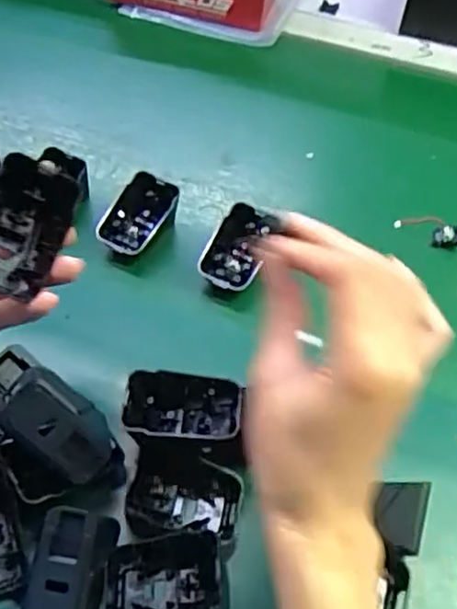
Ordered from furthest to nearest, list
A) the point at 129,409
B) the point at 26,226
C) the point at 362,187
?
the point at 362,187 > the point at 129,409 > the point at 26,226

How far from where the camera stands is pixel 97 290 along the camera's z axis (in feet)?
1.770

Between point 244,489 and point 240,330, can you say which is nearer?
point 244,489

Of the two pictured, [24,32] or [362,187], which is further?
[24,32]

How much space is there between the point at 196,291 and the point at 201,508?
0.175 meters

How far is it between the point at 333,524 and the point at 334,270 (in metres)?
0.105

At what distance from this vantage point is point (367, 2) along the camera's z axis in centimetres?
85.1

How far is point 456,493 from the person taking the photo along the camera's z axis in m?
0.418

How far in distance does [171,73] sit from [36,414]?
0.470 meters

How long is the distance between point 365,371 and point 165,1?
628 millimetres

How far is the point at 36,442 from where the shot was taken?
38.4cm

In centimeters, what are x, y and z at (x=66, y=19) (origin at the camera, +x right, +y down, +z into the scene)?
(-19.5, -34.3, 79.4)

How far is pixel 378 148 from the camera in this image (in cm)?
67.3

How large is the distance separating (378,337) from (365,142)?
18.12 inches

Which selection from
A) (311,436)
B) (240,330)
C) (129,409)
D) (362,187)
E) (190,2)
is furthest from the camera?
(190,2)

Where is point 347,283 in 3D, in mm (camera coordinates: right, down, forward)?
(48, -9, 276)

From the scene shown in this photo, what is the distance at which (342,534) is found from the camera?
0.284m

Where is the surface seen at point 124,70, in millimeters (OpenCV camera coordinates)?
(-116, -261, 739)

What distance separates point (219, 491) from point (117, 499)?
0.063 metres

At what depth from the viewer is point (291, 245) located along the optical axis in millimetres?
300

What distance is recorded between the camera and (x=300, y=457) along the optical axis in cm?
28.0

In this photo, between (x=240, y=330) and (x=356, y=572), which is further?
(x=240, y=330)

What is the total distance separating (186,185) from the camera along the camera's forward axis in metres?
0.784
